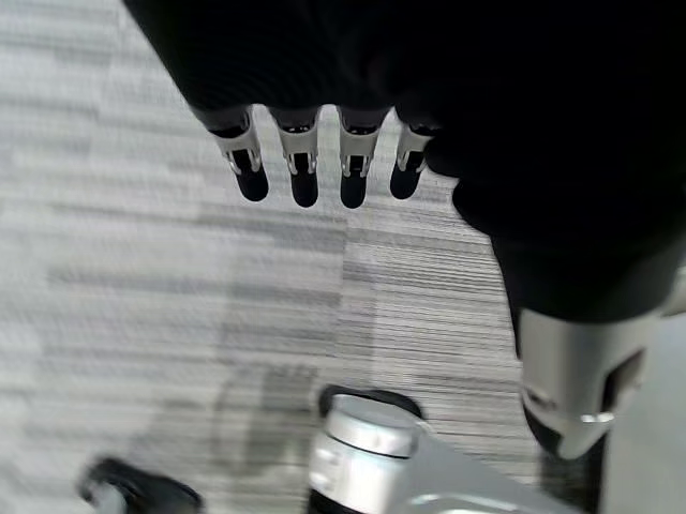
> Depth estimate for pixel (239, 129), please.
13.1 cm
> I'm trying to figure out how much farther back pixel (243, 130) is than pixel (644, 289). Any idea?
7.1 cm
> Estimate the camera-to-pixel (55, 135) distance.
54.8 cm
